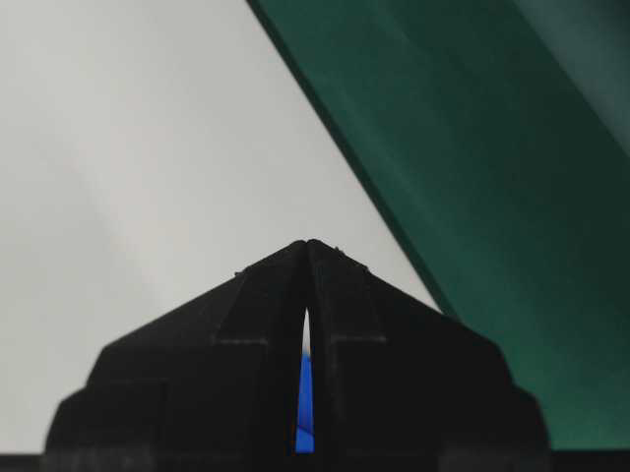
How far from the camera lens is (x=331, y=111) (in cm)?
36.4

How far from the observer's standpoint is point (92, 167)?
0.354 m

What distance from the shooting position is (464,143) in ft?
1.188

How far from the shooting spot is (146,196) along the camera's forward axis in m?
0.350

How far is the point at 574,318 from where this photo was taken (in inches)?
13.49

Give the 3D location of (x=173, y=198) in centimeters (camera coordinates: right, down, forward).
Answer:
(-7.5, -2.6, 35.0)

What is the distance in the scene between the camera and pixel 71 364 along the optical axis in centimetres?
32.6

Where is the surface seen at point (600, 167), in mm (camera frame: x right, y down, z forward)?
(164, -44, 363)

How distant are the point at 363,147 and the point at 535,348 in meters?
0.142

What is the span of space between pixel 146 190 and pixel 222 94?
70 mm

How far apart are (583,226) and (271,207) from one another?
17.3 cm

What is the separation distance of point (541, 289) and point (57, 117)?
285mm

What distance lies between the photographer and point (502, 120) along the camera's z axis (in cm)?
36.6

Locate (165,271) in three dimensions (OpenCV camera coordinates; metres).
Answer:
(-0.077, 0.014, 0.339)

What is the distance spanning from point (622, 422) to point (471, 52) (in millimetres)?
220

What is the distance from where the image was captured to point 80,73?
14.50 inches

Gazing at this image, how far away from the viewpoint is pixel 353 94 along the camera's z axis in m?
0.367

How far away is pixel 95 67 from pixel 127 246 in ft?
0.361
